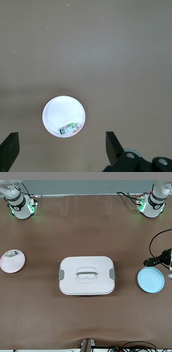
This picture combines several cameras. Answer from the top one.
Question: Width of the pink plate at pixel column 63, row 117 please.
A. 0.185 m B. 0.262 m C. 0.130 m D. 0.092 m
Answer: A

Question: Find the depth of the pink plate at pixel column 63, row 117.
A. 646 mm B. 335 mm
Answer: A

